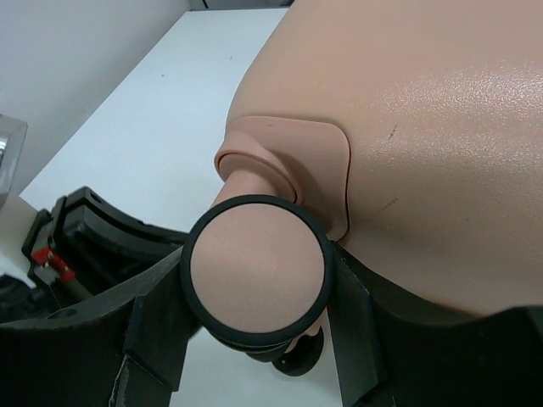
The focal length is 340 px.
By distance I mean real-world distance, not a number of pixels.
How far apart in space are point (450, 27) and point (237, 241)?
4.40 inches

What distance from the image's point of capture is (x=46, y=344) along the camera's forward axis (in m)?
0.05

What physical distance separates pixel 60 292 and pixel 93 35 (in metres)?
0.68

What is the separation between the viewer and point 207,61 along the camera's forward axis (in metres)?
0.63

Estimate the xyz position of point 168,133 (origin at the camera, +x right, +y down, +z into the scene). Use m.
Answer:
(-0.169, -0.117, 0.539)

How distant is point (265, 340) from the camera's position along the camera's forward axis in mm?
107

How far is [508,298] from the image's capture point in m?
0.13

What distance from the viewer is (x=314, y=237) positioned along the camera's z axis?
121 mm

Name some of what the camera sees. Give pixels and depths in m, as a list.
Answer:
- caster wheel [257,270]: 0.116 m

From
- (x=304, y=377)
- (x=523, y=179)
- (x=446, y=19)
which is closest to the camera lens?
(x=523, y=179)

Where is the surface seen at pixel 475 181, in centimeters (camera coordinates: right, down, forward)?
(6.6, -0.8, 10.9)

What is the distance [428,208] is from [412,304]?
0.05 m

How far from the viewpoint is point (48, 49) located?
60.7cm

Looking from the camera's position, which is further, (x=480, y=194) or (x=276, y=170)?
(x=276, y=170)

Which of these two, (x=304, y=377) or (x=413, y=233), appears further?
(x=304, y=377)

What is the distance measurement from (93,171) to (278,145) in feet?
1.64

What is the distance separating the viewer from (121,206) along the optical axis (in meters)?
0.48

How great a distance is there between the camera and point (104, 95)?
709mm
